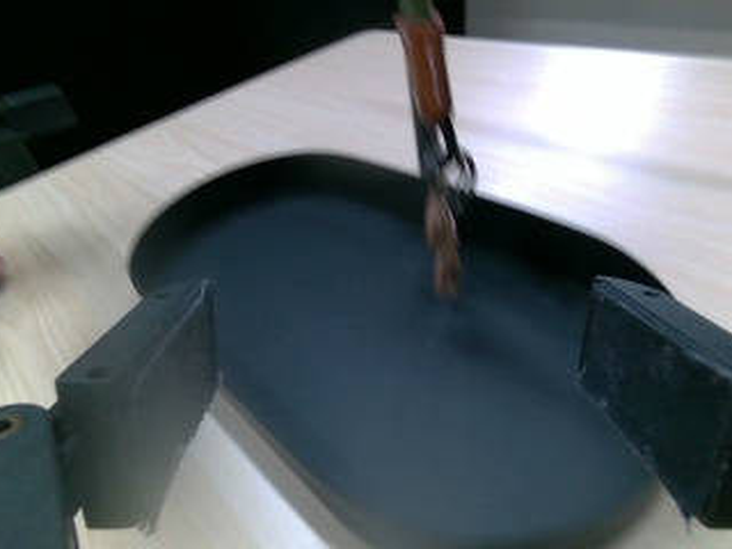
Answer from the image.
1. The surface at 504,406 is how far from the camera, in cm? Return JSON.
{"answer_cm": 19.4}
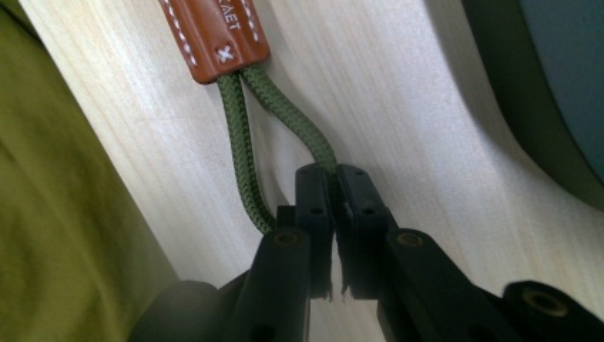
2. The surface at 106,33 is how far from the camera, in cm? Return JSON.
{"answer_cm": 10.7}
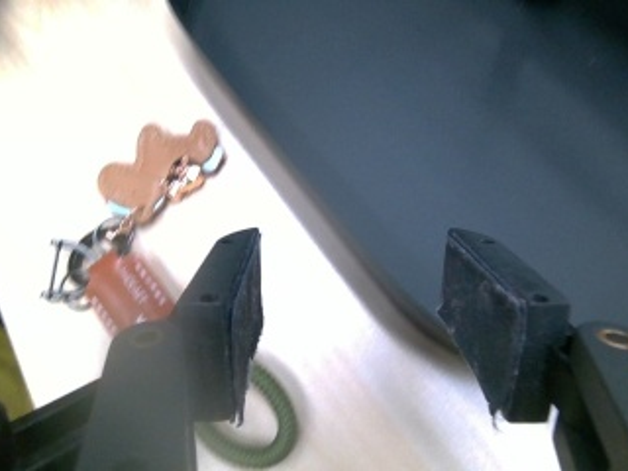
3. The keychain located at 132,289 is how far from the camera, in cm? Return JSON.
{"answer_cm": 17.0}
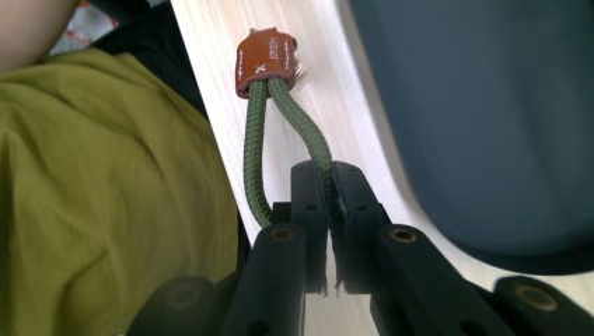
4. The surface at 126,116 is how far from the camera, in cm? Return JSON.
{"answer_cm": 30.4}
